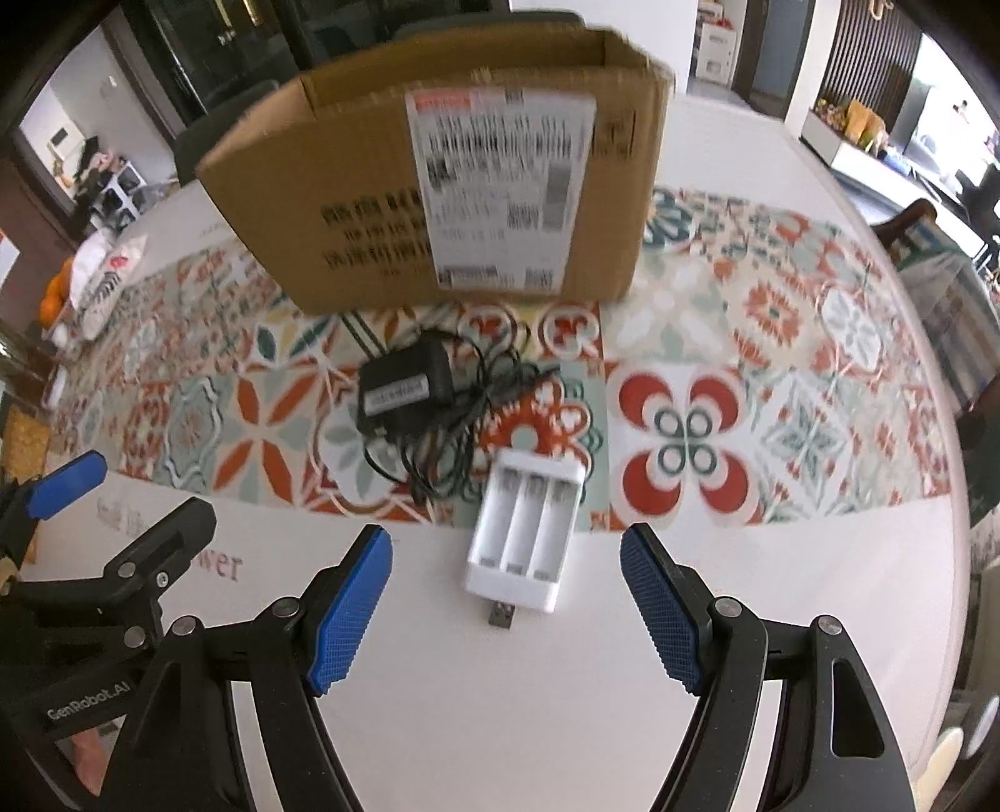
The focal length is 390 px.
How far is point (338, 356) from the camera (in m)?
0.25
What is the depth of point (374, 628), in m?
0.18
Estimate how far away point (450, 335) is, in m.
0.23
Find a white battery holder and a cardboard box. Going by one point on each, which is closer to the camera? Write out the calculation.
White battery holder: at (525, 519), depth ≈ 19.1 cm
Cardboard box: at (317, 182), depth ≈ 14.1 cm
Depths: 14.1 < 19.1
Closer to the camera: cardboard box
